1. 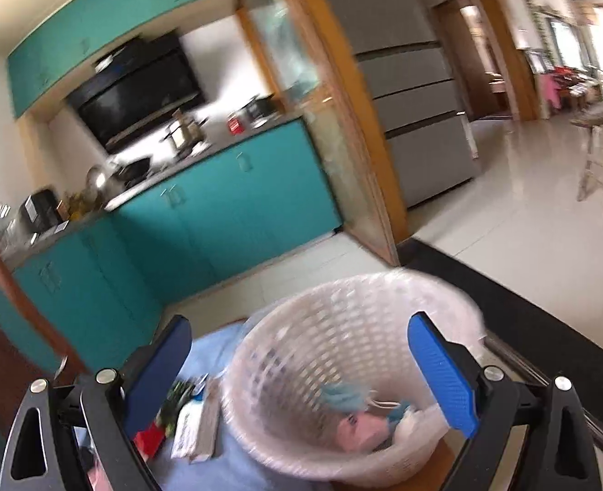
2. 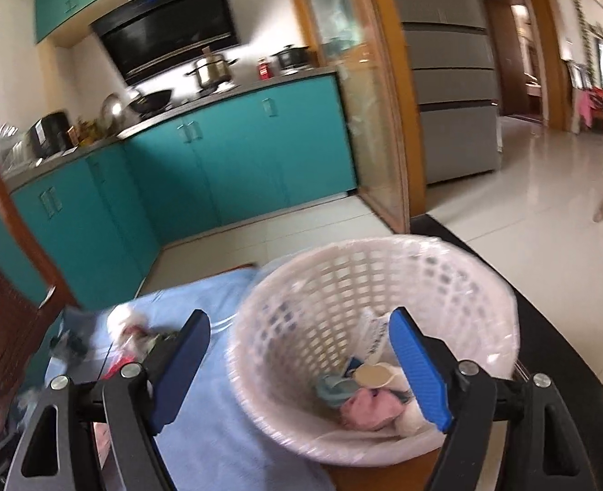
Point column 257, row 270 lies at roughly 44.0 centimeters from the camera.
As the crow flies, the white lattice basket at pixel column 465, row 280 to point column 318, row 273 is 18.6 centimeters.
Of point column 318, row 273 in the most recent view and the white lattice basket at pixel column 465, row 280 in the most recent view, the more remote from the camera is point column 318, row 273 in the most recent view.
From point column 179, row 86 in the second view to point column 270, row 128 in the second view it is 76.4 centimeters.
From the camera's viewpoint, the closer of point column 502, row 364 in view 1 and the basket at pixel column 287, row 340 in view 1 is the basket at pixel column 287, row 340 in view 1.
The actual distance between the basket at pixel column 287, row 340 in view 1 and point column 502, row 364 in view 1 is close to 61.7 centimeters.
